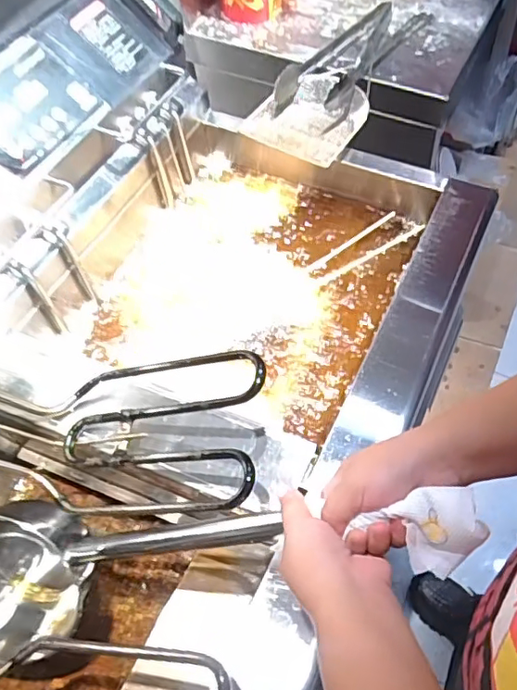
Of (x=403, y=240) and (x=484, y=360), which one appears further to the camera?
(x=484, y=360)

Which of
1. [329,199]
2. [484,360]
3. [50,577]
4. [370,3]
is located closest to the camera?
[50,577]

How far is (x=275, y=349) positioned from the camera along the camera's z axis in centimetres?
72.5

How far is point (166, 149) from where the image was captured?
83.0cm

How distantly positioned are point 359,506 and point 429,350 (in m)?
0.310

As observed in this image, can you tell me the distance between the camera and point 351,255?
2.670 feet

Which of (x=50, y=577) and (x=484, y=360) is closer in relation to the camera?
(x=50, y=577)

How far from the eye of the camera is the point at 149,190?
87.1 cm

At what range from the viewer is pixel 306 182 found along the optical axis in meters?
0.885

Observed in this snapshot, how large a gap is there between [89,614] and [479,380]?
3.818 feet

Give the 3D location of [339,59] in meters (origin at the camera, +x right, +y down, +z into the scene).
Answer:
(0.142, -0.452, 0.945)

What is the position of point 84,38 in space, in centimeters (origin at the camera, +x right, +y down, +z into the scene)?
(-19.6, -36.2, 76.3)

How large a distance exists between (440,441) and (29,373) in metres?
0.461

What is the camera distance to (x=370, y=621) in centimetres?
29.9

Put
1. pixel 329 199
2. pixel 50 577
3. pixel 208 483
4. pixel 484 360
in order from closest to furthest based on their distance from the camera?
pixel 208 483, pixel 50 577, pixel 329 199, pixel 484 360

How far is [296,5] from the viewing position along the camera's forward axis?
3.491ft

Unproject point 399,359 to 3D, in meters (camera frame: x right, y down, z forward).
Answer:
(0.166, 0.020, 0.624)

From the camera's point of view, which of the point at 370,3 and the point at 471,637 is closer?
the point at 471,637

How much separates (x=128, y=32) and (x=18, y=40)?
144mm

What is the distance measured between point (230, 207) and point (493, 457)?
61.6cm

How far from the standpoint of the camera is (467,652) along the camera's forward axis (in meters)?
0.337

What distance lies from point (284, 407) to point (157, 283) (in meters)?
0.262

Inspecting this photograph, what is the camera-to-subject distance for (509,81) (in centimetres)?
143.9
